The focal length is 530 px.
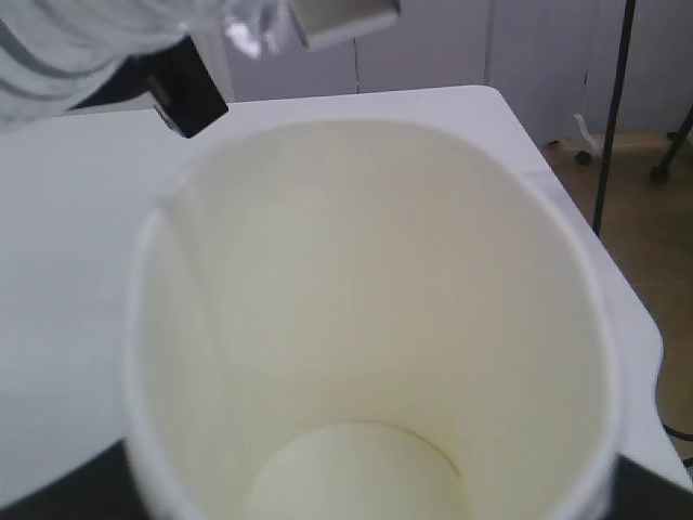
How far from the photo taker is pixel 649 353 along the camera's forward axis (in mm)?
251

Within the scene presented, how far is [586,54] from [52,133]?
1592mm

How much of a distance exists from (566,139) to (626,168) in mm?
215

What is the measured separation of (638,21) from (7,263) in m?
1.789

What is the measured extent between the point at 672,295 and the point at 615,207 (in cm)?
39.6

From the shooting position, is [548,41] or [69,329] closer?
[69,329]

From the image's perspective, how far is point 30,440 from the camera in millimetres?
235

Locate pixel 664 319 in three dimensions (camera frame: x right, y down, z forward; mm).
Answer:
(729, 176, 1234)

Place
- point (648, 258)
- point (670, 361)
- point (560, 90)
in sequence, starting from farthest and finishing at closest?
1. point (560, 90)
2. point (648, 258)
3. point (670, 361)

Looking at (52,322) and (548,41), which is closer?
(52,322)

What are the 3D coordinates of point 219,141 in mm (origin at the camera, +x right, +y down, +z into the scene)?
(-120, -95, 502)

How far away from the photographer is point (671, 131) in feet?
6.064

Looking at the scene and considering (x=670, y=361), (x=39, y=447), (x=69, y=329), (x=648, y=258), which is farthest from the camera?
(x=648, y=258)

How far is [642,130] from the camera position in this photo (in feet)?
5.996

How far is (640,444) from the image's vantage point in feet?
0.701

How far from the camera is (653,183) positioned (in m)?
1.706

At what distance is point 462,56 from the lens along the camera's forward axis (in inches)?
62.53

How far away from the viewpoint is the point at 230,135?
511 mm

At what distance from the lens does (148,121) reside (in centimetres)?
55.4

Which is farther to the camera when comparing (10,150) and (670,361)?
(670,361)

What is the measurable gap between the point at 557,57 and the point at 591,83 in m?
0.168

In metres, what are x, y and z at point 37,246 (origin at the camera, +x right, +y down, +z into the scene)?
(-0.211, 0.003, 0.367)

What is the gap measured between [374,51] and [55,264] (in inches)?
52.54
